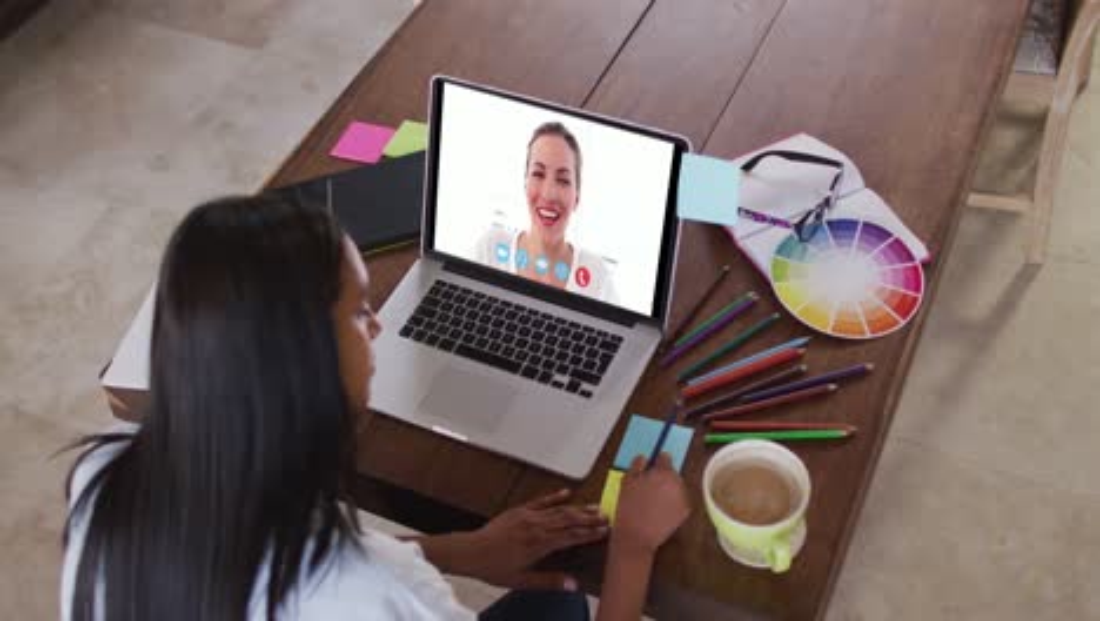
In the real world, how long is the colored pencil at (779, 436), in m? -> Somewhere around 0.181 m.
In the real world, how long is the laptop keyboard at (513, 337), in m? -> Somewhere around 0.262 m.
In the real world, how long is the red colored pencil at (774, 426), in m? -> Somewhere around 0.177 m.
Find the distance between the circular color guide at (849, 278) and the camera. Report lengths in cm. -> Estimated at 242.5 cm.
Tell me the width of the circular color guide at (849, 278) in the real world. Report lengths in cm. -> Best guess: 20.1 cm.
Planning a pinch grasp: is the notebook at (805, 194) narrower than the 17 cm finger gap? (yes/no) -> No
